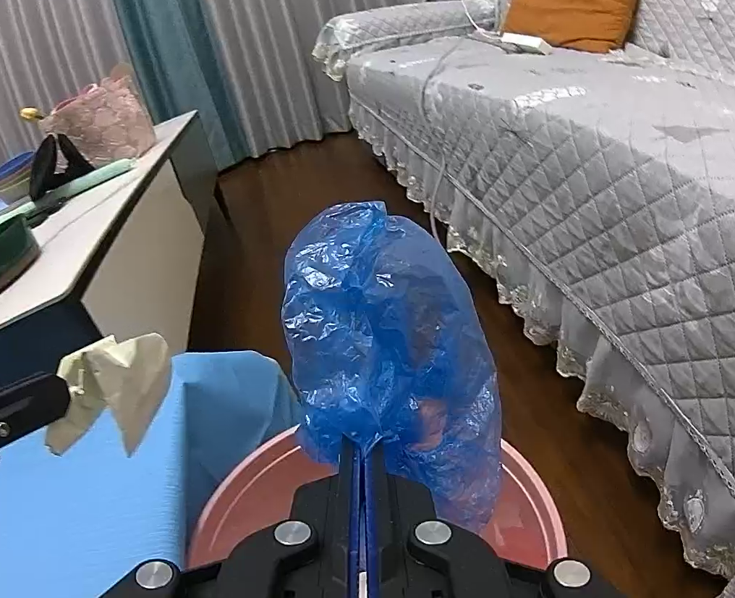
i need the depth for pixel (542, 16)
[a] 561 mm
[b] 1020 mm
[b]
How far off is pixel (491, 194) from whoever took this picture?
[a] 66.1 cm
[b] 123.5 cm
[a]
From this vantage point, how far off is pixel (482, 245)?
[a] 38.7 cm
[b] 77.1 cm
[b]
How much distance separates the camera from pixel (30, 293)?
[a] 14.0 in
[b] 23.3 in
[a]
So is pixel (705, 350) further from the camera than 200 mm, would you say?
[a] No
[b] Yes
[b]
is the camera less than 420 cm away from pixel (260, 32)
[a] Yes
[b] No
[a]
